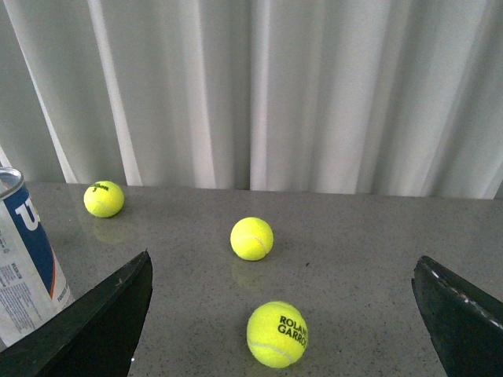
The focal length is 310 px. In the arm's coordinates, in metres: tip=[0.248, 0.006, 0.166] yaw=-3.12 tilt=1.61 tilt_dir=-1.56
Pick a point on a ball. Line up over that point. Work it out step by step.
Ball: at (277, 330)
Where the gripper would land: below the picture
Gap right in the picture ≈ 0.012 m
Gap up in the picture ≈ 0.140 m
Picture right, in the arm's axes = (cos(yaw), sin(yaw)) = (cos(-3.12), sin(-3.12)) = (-1.000, -0.022)
Picture up, in the arm's axes = (-sin(yaw), cos(yaw)) = (0.022, -1.000)
Move = gap right × picture right + gap up × picture up = 0.012 × (-1.000, -0.022) + 0.140 × (0.022, -1.000) = (-0.009, -0.140) m
Target = tip + move = (0.248, 0.006) + (-0.009, -0.140) = (0.239, -0.134) m
Length of the move = √((-0.009)² + (-0.140)²) = 0.140 m
Lined up already (within 0.02 m)? 0.140 ≥ 0.02, so no
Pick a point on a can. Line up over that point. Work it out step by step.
Can: at (35, 292)
Where the gripper would land: below the picture
Gap right in the picture ≈ -0.217 m
Gap up in the picture ≈ 0.138 m
Picture right, in the arm's axes = (cos(yaw), sin(yaw)) = (cos(-3.12), sin(-3.12)) = (-1.000, -0.022)
Picture up, in the arm's axes = (-sin(yaw), cos(yaw)) = (0.022, -1.000)
Move = gap right × picture right + gap up × picture up = -0.217 × (-1.000, -0.022) + 0.138 × (0.022, -1.000) = (0.220, -0.133) m
Target = tip + move = (0.248, 0.006) + (0.220, -0.133) = (0.468, -0.127) m
Length of the move = √(0.220² + (-0.133)²) = 0.257 m
Lined up already (within 0.02 m)? 0.257 ≥ 0.02, so no
